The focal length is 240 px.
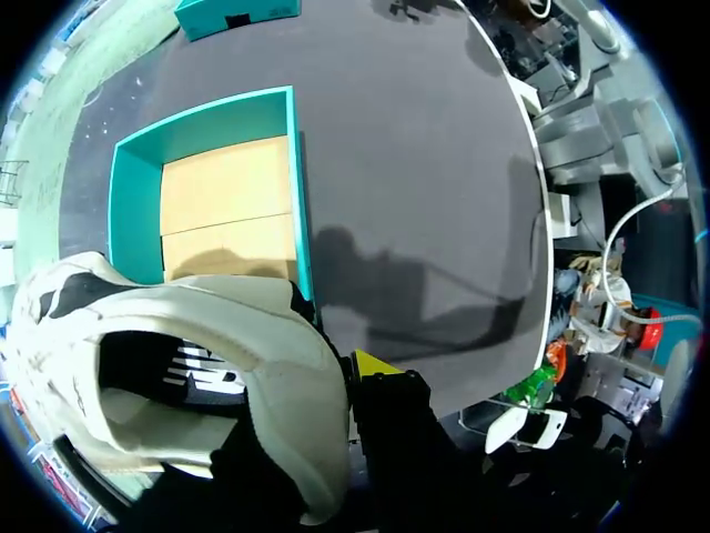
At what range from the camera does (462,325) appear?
17.22 inches

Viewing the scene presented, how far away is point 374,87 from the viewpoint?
0.375 m

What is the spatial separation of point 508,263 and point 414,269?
250mm

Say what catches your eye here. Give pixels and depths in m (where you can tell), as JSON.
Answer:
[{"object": "shoe", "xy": [189, 366]}, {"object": "shoebox", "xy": [294, 168], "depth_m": 0.240}]

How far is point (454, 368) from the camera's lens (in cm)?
44.6

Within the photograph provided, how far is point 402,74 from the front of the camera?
0.379 metres

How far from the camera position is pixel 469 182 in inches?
16.35

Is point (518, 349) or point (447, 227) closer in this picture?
point (447, 227)

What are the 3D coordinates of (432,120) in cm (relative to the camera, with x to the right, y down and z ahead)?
(17.8, -29.7, 39.5)

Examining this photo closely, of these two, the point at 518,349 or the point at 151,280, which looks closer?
the point at 151,280

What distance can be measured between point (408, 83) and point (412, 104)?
6.2 cm

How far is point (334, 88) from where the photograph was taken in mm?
366

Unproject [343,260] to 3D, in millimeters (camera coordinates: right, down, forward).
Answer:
(-4, -7, 395)

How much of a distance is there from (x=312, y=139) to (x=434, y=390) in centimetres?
57.0

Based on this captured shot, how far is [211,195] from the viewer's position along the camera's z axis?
0.350 m

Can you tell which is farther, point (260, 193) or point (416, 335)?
point (416, 335)

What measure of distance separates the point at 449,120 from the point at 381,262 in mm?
347

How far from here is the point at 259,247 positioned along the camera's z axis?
0.369 meters
